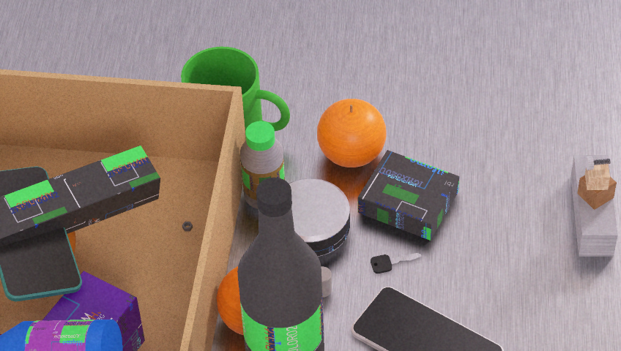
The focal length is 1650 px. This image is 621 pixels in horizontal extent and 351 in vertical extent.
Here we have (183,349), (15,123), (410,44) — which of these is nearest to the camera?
(183,349)

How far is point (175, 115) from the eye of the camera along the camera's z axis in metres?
1.76

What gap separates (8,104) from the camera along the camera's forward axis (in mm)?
1780

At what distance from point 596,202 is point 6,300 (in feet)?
2.03

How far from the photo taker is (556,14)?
1944 mm

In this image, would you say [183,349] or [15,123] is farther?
[15,123]

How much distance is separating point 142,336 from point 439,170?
36.6cm

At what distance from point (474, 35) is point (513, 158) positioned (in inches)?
7.52

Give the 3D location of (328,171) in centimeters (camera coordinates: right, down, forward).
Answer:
(2.0, -0.4, 180.1)

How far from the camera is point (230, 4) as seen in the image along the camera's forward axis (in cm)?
196.9

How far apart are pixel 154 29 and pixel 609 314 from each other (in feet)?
2.11

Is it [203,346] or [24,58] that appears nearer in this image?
[203,346]

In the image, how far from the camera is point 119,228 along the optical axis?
1755 mm

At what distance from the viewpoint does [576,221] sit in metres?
1.74

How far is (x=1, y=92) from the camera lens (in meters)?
1.76

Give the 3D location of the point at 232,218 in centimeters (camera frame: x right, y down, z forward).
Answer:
(-8.2, 4.5, 173.3)

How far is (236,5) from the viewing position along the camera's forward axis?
1968 millimetres
